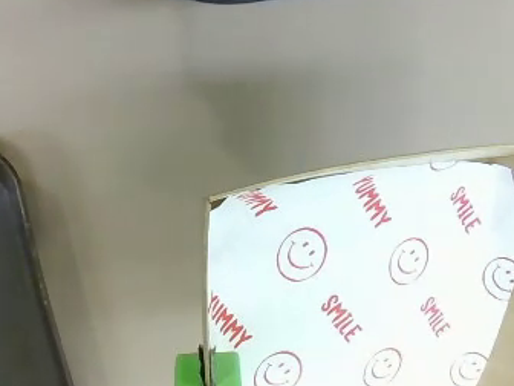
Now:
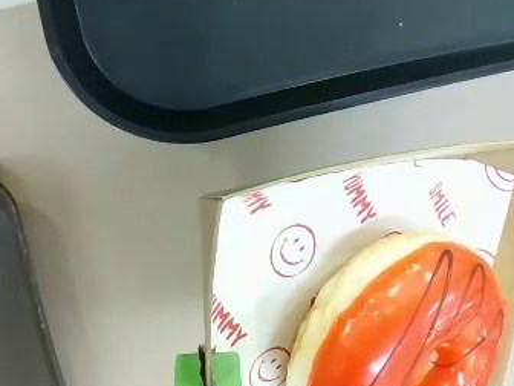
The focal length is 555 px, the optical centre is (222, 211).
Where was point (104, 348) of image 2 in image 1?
[109, 328]
